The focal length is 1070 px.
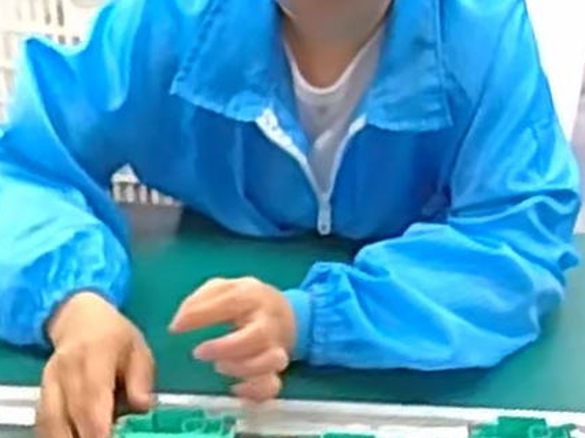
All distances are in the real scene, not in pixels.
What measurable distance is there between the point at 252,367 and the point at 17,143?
0.30m

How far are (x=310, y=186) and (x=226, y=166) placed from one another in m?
0.07

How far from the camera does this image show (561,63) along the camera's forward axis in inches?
59.90

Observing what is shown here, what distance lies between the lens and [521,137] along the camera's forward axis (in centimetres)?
84.1

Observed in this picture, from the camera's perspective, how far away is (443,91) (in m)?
0.83

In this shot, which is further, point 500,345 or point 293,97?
point 293,97

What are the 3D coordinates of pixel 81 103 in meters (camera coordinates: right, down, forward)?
(-0.166, -0.093, 0.899)

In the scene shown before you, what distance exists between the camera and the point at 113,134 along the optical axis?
905 mm

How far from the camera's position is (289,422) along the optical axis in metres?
0.76

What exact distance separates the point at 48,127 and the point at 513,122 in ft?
1.20

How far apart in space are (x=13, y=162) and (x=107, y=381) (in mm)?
258

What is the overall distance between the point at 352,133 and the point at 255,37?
0.11 m

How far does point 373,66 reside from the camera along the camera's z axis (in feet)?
2.88

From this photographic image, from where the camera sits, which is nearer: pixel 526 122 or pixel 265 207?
pixel 526 122

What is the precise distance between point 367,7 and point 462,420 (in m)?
0.37

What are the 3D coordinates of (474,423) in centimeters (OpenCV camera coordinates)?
(12.1, 13.6, 70.1)

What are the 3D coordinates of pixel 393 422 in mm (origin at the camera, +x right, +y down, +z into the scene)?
(69, 139, 727)

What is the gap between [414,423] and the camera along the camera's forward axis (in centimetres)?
72.0

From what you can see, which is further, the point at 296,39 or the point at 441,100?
the point at 296,39

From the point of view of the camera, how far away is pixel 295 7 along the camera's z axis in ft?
2.99

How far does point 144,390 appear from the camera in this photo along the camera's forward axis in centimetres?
71.1
